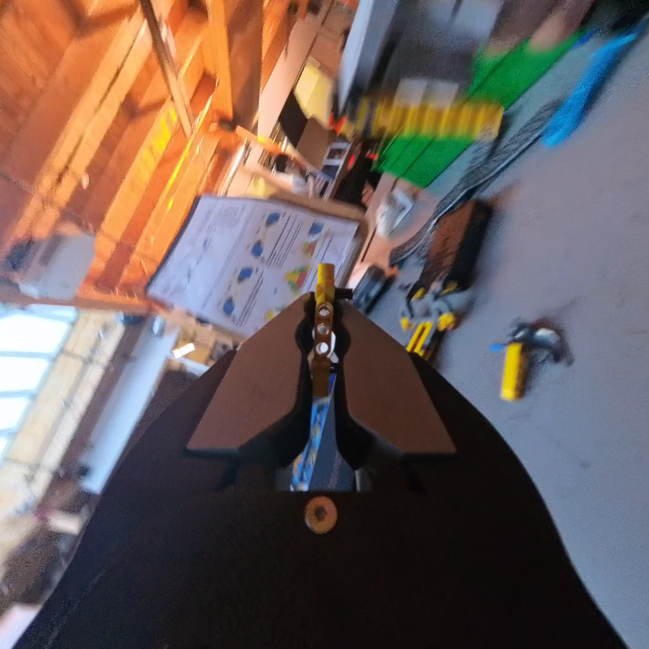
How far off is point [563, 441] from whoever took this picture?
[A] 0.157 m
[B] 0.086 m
A
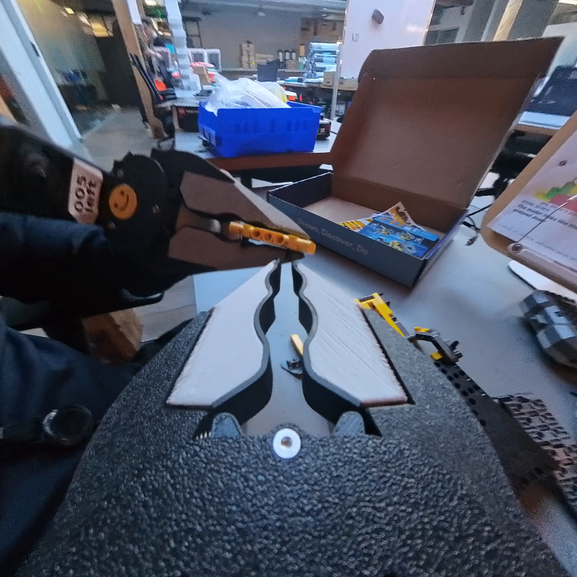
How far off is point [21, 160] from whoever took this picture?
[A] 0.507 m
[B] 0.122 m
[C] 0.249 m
B
